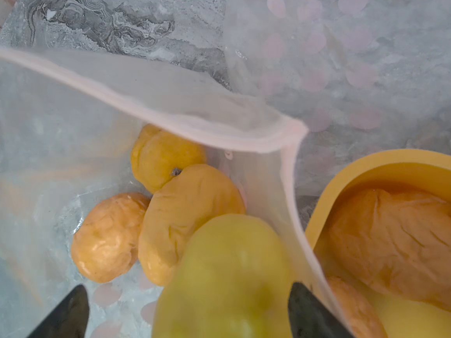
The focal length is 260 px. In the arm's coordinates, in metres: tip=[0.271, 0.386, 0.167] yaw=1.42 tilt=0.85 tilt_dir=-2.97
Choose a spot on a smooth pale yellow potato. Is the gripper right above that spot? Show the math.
Smooth pale yellow potato: at (105, 239)
Where the gripper would land: (248, 269)
Gap right in the image ≈ -0.099 m
Gap up in the image ≈ 0.021 m
Image right, in the arm's axes = (cos(yaw), sin(yaw)) = (cos(1.42), sin(1.42)) = (0.150, 0.989)
Image up, in the arm's axes = (-sin(yaw), cos(yaw)) = (-0.989, 0.150)
Move = gap right × image right + gap up × image up = -0.099 × (0.150, 0.989) + 0.021 × (-0.989, 0.150) = (-0.036, -0.095) m
Target = tip + move = (0.271, 0.386) + (-0.036, -0.095) = (0.235, 0.291) m
Distance to move = √((-0.036)² + (-0.095)²) = 0.102 m
Lined up (within 0.02 m)? 0.102 ≥ 0.02, so no
